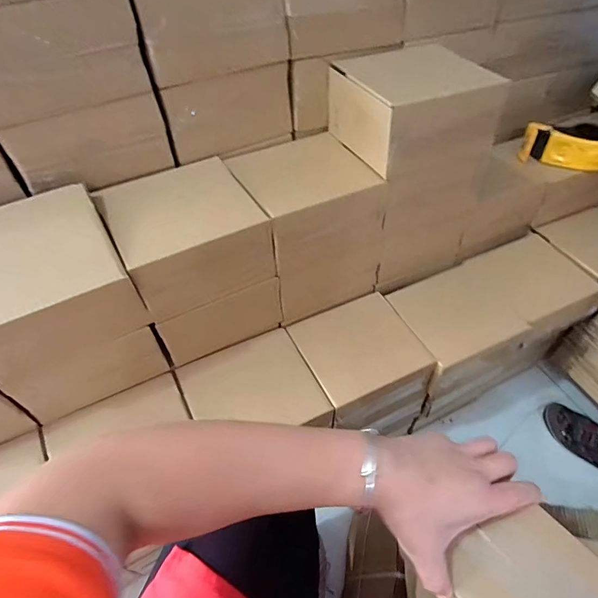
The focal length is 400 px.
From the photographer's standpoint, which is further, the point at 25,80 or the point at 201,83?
the point at 201,83

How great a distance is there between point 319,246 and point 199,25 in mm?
323

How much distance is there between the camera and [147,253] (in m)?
0.54

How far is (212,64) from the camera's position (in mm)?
627

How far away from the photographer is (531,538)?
30.1 centimetres

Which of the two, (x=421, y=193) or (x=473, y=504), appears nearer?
(x=473, y=504)

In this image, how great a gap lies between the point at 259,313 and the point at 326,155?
0.30 m

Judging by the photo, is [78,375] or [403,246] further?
[403,246]

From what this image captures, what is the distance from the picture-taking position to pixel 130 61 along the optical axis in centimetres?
57.1

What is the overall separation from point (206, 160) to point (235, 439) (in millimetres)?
532

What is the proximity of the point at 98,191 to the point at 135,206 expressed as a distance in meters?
0.07

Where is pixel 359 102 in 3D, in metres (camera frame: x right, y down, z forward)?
(0.092, -0.277, 0.623)

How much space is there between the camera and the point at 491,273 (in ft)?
2.69

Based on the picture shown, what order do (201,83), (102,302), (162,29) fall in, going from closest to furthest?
(102,302) < (162,29) < (201,83)

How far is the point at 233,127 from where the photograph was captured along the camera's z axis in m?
0.69

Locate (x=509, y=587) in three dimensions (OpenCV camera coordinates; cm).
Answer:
(16.9, 23.1, 28.7)

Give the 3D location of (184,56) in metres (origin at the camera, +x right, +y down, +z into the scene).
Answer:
(-0.150, -0.318, 0.601)

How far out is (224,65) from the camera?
0.64 metres

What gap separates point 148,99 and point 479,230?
24.41 inches

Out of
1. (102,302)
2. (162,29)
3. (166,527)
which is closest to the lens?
(166,527)

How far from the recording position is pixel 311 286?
0.70 m

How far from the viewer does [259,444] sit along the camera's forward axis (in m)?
0.28

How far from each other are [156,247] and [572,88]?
40.10 inches
